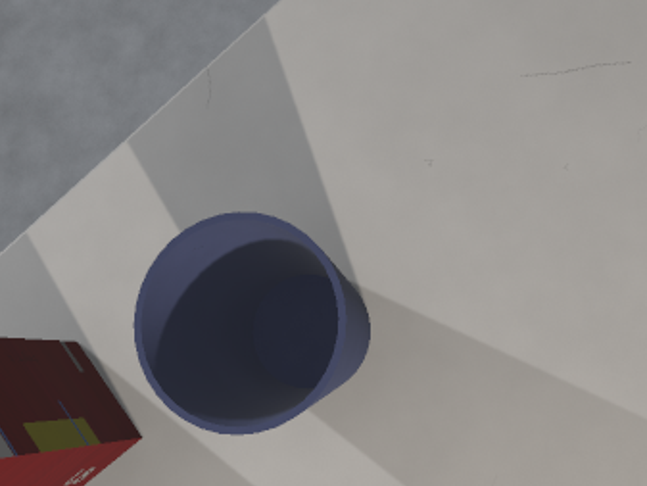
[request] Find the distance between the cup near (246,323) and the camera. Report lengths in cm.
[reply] 54.1 cm
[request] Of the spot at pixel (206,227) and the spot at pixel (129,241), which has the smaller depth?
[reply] the spot at pixel (206,227)
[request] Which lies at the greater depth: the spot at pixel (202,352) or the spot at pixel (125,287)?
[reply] the spot at pixel (125,287)
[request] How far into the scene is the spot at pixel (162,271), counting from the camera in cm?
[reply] 45.5 cm
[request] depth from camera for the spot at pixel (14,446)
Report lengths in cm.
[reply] 44.5 cm
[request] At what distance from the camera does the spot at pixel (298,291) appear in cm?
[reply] 54.4 cm
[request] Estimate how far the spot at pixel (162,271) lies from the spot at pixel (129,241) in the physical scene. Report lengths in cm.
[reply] 12.2 cm
